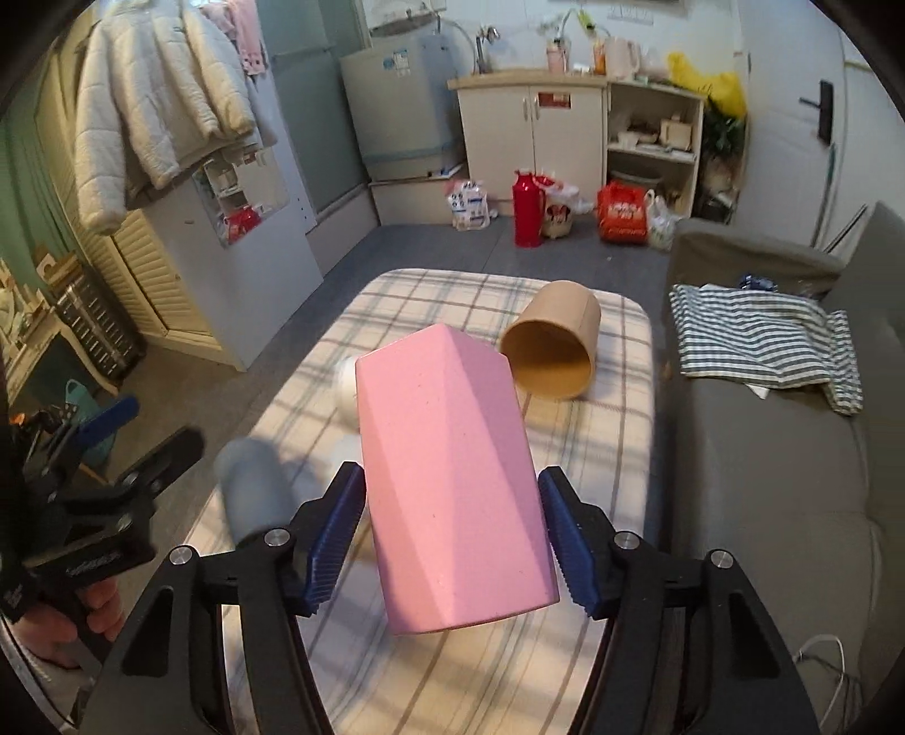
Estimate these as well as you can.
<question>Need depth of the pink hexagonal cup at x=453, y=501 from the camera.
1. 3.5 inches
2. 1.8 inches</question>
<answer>1</answer>
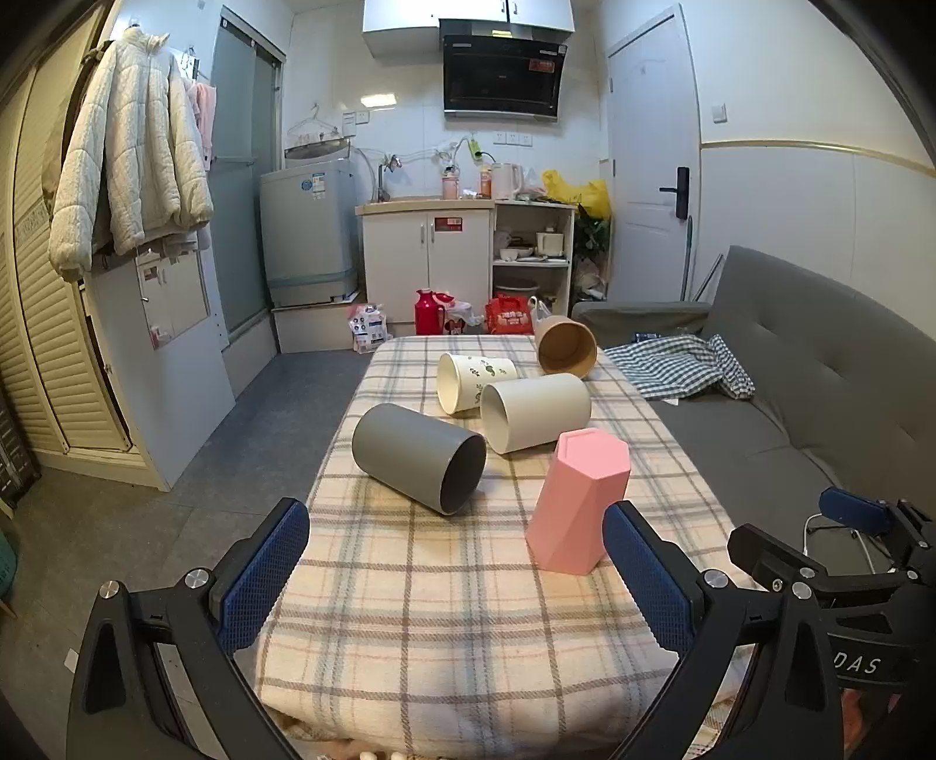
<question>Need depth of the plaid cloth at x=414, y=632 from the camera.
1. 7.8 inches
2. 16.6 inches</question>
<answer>1</answer>
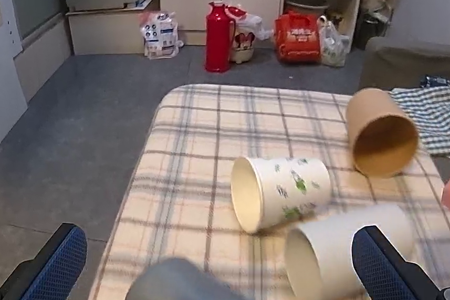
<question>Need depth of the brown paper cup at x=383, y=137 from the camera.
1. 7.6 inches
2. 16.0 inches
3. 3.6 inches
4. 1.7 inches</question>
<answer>2</answer>
